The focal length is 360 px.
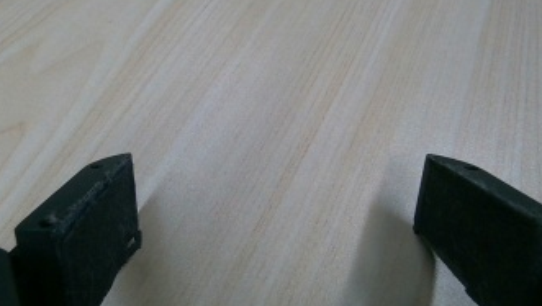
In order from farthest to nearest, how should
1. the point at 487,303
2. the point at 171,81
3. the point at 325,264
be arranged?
1. the point at 171,81
2. the point at 325,264
3. the point at 487,303

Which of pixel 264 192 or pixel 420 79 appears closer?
pixel 264 192

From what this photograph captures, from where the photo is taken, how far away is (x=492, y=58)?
143mm

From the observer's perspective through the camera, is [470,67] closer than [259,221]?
No

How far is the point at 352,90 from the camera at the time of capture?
13.1cm

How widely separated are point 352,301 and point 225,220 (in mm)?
42

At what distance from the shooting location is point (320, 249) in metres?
0.104

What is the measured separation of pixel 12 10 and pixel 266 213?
135 millimetres

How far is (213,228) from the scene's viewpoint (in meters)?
0.104

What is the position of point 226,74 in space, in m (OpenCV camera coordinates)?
(-0.017, -0.029, 0.131)

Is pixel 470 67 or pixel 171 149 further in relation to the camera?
pixel 470 67

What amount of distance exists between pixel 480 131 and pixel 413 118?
23 mm

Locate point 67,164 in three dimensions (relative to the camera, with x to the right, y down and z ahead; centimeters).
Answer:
(-6.5, 0.4, 11.0)

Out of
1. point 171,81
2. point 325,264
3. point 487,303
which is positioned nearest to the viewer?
point 487,303

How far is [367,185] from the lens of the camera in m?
0.114

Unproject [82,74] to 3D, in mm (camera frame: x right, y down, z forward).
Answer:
(-70, -29, 126)

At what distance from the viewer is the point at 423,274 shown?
103 millimetres

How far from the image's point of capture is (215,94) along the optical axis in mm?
126

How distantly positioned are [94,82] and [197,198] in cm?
6.0

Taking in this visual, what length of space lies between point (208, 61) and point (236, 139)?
3.6 centimetres

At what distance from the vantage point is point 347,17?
14.9 cm

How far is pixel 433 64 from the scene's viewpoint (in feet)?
0.458

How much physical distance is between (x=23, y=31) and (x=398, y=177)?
0.495ft
